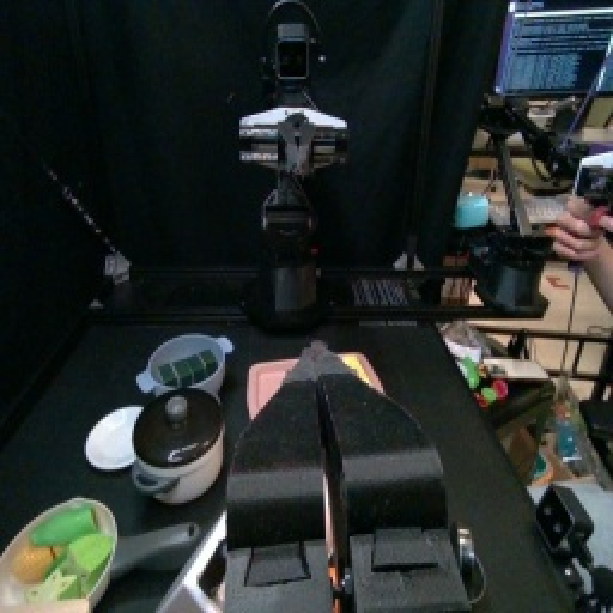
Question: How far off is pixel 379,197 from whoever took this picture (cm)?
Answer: 94.0 cm.

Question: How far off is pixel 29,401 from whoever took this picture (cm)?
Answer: 60.7 cm.

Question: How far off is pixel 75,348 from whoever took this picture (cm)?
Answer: 71.5 cm.

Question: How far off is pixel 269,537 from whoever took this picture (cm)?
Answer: 7.0 cm.

